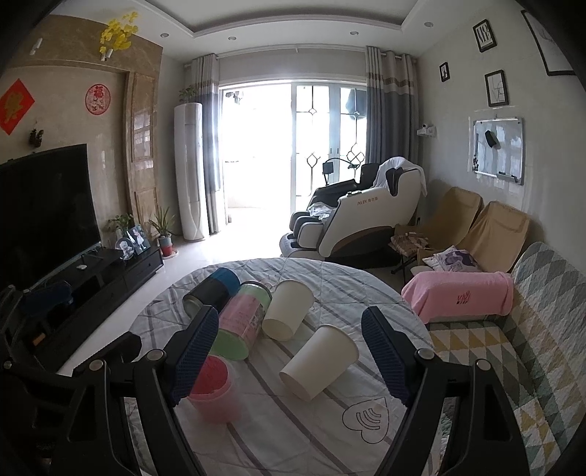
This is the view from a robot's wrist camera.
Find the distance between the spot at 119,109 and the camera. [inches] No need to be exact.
53 inches
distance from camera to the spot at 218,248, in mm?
2418 millimeters
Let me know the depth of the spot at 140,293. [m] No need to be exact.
1.55 meters
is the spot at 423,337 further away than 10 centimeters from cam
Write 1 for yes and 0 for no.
1
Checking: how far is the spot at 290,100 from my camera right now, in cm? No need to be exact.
241 centimeters
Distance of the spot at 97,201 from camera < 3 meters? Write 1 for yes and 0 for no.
1
